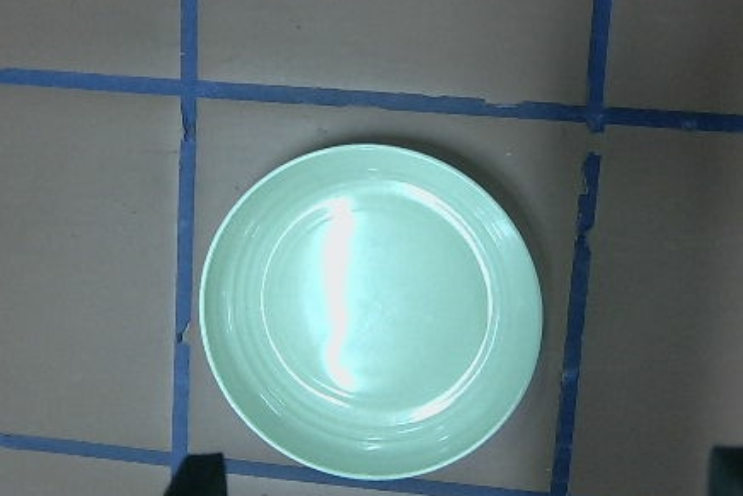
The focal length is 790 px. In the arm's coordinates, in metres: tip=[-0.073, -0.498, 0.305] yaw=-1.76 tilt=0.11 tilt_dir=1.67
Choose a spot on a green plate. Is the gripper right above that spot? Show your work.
Green plate: at (370, 311)
Going straight down, the gripper lands at: (474, 212)
Offset right in the picture: about -0.063 m
Offset up in the picture: about -0.062 m
Picture right, in the arm's axes = (cos(yaw), sin(yaw)) = (cos(-1.76), sin(-1.76)) = (-0.188, -0.982)
Picture up, in the arm's axes = (-sin(yaw), cos(yaw)) = (0.982, -0.188)
Move = offset right * picture right + offset up * picture up = -0.063 * (-0.188, -0.982) + (-0.062) * (0.982, -0.188) = (-0.049, 0.074) m
Target = tip + move = (-0.073, -0.498) + (-0.049, 0.074) = (-0.122, -0.424) m
Distance to move = sqrt((-0.049)^2 + 0.074^2) = 0.089 m
Lined up (within 0.02 m)? 0.089 >= 0.02, so no
